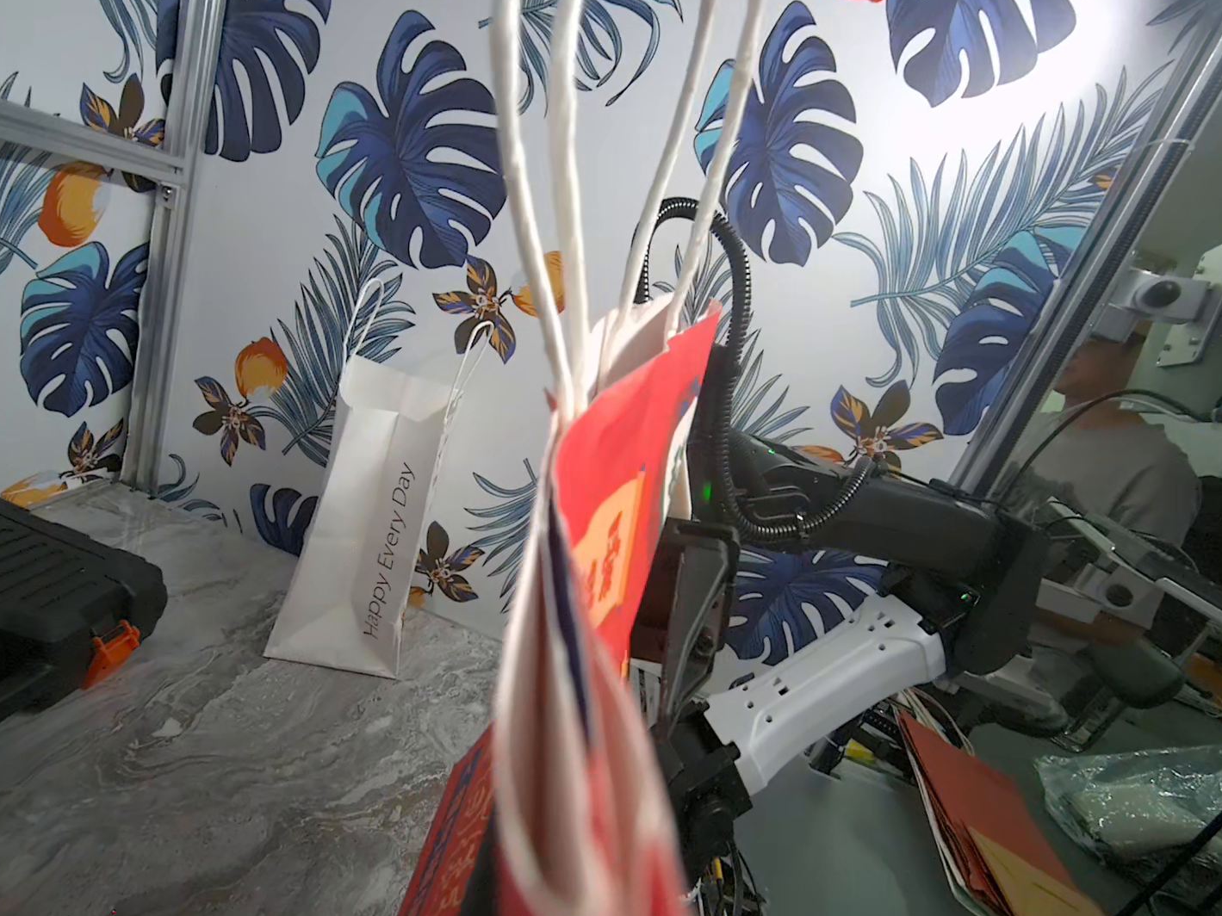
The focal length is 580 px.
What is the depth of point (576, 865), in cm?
6.4
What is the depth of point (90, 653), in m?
0.483
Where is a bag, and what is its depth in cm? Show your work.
Position in the image: (347, 593)
Edge pixels: (329, 666), (411, 375)
Apparent size = √((411 - 329)² + (666 - 375)²) = 302 px
Actual size ≈ 34.0 cm
Distance from the camera = focal length · actual size / apparent size = 580 · 34.0 / 302 = 65.3 cm
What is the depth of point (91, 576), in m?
0.505
